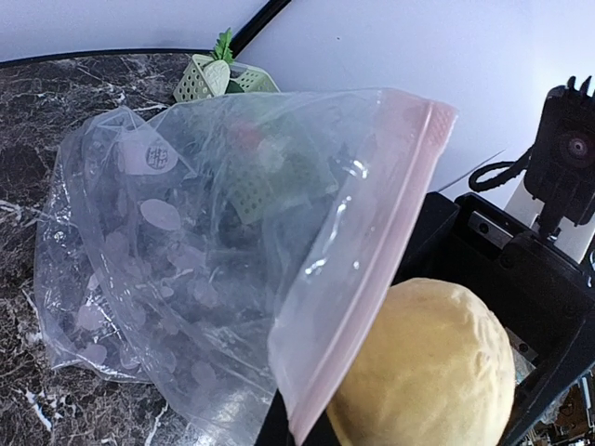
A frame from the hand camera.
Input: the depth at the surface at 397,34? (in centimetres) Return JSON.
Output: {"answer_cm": 59.7}
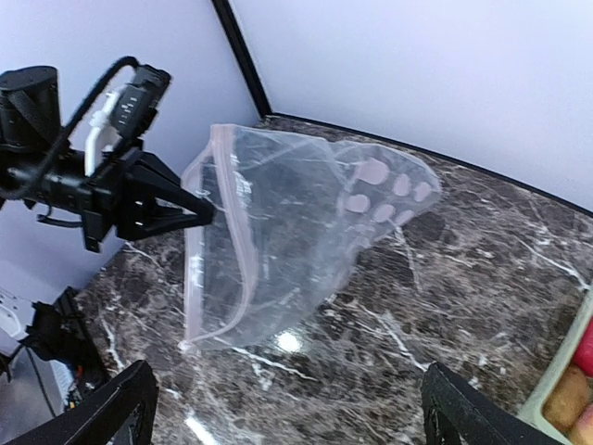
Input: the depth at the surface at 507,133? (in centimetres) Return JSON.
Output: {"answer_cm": 45.1}
